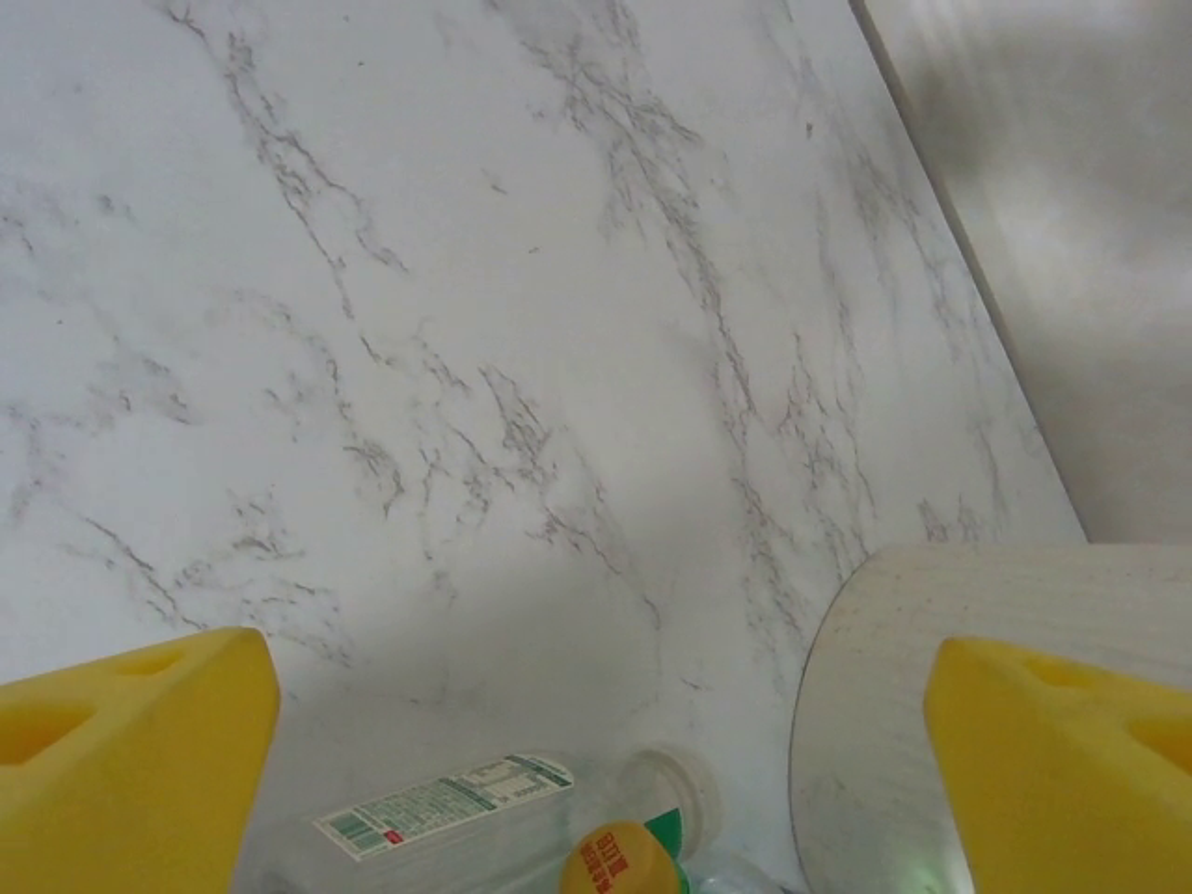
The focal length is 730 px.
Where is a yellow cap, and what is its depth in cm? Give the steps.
Pixel: (619, 857)
Opposite edges: (568, 857), (669, 857)
Size in the image = 669 − 568 = 101 px
Actual size ≈ 2.8 cm
Depth = focal length × actual size ÷ size in the image = 730 × 2.8 ÷ 101 = 20.2 cm
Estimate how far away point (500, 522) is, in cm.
25.9
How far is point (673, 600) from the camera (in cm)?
31.2
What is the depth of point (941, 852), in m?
0.294
